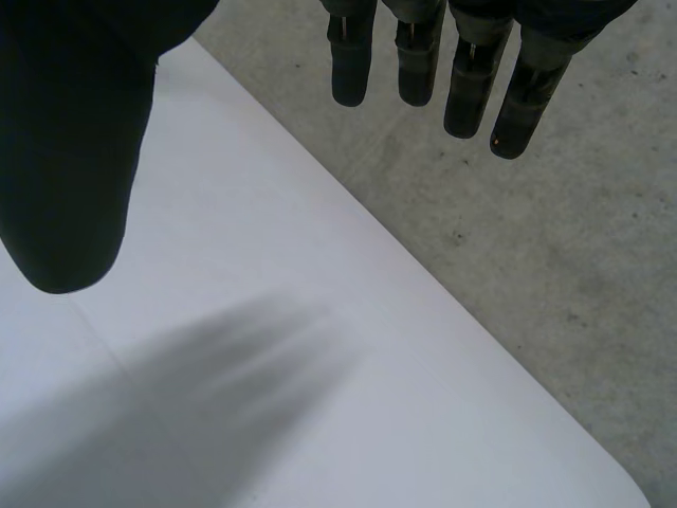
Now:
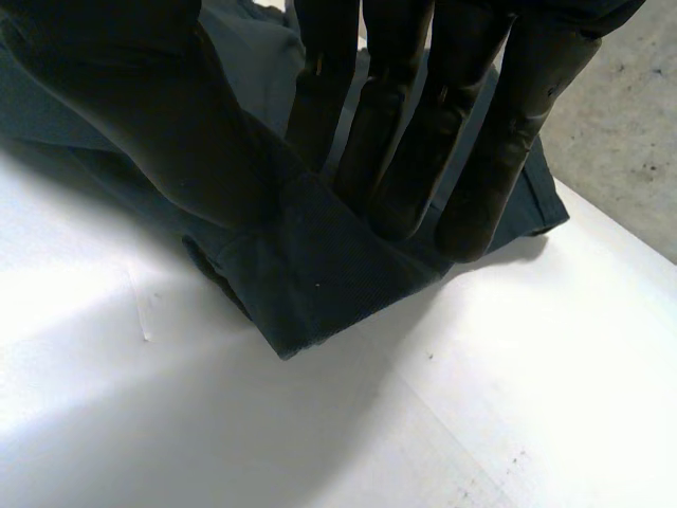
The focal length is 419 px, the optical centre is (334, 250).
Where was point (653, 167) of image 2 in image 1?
[459, 235]
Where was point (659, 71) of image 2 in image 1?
[466, 162]
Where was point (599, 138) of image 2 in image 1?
[424, 206]
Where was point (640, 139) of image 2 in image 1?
[452, 211]
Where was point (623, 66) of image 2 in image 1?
[443, 152]
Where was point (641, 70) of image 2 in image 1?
[455, 158]
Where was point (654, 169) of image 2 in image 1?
[460, 237]
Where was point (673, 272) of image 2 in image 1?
[465, 321]
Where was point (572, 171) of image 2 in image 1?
[403, 230]
